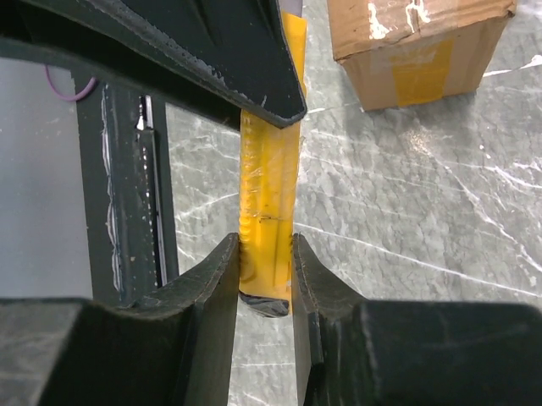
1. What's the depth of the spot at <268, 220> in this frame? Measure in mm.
135 millimetres
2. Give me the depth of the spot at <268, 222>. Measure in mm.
135 millimetres
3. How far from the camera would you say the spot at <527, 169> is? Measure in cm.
30.6 centimetres
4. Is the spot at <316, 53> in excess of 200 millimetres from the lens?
Yes
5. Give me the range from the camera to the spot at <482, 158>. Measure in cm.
31.9 centimetres
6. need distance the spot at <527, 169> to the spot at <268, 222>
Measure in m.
0.294 metres
